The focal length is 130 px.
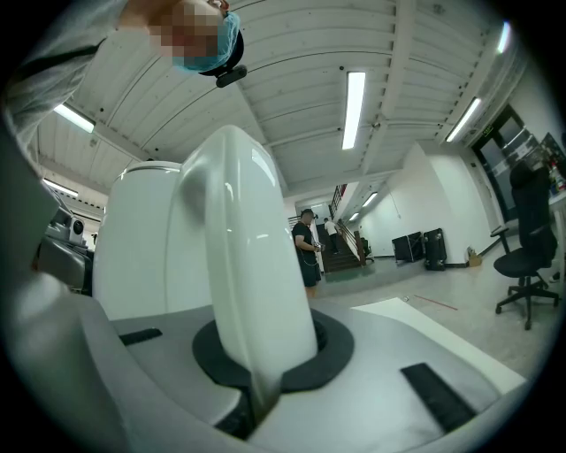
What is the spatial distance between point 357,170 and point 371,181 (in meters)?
0.94

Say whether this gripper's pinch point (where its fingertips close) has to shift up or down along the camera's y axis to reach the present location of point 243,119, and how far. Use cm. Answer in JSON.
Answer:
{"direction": "up", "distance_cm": 150.8}

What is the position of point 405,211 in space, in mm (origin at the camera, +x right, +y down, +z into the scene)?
(3152, -433, 2730)

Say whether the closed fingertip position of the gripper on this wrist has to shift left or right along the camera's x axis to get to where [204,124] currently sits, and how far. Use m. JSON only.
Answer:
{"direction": "left", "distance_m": 1.052}

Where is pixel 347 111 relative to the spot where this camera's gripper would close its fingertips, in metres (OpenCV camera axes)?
(0.721, -1.360, 1.022)

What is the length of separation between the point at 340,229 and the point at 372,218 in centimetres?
129.3

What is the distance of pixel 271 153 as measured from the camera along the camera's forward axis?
198.4cm

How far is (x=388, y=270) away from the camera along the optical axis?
8.234 feet

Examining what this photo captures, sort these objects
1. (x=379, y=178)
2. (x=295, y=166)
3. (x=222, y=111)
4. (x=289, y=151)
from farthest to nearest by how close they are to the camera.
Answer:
(x=379, y=178) > (x=295, y=166) > (x=289, y=151) > (x=222, y=111)

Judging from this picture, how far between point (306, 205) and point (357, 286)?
11.305 ft

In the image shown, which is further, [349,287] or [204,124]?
[349,287]

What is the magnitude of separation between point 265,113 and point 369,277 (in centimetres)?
346.3

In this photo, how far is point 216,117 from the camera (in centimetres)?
133.2

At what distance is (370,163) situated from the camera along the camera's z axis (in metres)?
2.29

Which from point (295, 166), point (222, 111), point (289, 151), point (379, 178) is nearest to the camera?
point (222, 111)

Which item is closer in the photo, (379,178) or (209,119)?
(209,119)

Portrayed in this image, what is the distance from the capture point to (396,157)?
2270mm

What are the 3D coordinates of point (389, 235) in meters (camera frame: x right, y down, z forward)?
(3.368, 0.226, 3.587)

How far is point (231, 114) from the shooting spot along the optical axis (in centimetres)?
135.1

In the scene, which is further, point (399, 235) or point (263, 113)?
point (399, 235)

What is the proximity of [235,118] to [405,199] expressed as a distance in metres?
3.96

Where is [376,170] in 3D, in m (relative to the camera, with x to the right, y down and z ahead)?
(2.192, -1.377, 2.636)

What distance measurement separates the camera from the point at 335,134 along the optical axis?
6.022 ft

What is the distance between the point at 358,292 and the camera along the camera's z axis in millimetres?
2300

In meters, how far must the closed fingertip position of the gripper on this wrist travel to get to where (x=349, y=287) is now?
3.02

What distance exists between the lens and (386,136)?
5.876 feet

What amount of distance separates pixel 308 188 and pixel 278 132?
5.096ft
